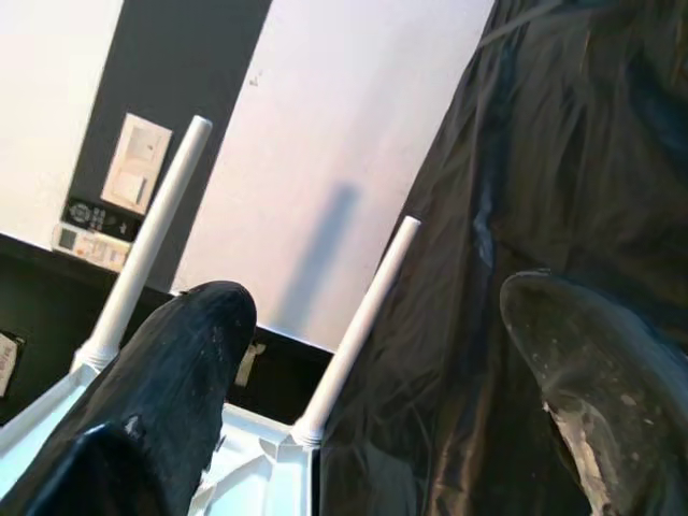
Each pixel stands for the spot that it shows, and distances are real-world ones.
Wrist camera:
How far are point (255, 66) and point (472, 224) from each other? I get 53 cm.
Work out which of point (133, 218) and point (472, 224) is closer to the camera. The closer one is point (472, 224).
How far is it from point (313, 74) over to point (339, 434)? 59 cm
